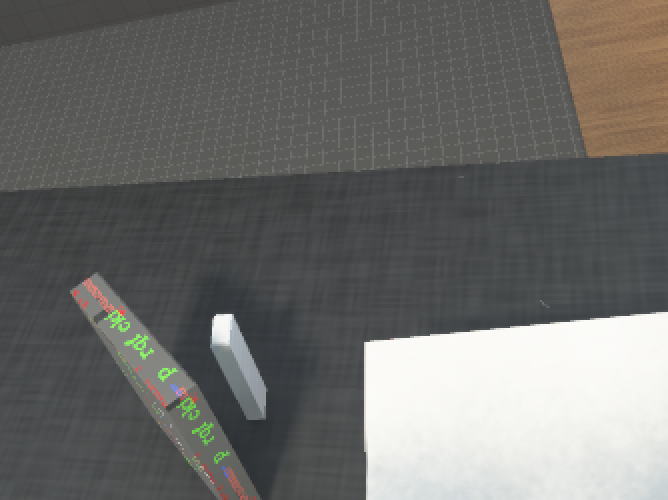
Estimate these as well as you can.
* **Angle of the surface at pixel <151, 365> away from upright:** 89 degrees
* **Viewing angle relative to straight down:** 44 degrees
